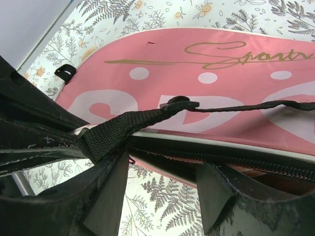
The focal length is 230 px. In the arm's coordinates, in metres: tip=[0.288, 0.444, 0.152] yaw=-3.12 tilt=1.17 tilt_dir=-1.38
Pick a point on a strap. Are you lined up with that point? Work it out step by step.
Strap: at (110, 128)
Going straight down, the gripper lands at: (160, 150)
Offset right in the picture ≈ -0.016 m
Offset up in the picture ≈ 0.009 m
Picture right, in the arm's axes = (cos(yaw), sin(yaw)) = (cos(-3.12), sin(-3.12)) = (-1.000, -0.022)
Picture up, in the arm's axes = (-sin(yaw), cos(yaw)) = (0.022, -1.000)
Move = offset right * picture right + offset up * picture up = -0.016 * (-1.000, -0.022) + 0.009 * (0.022, -1.000) = (0.016, -0.009) m
Target = tip + move = (0.288, 0.444) + (0.016, -0.009) = (0.304, 0.435) m
Distance to move = sqrt(0.016^2 + (-0.009)^2) = 0.018 m
Lined up (within 0.02 m)? 0.018 < 0.02, so yes
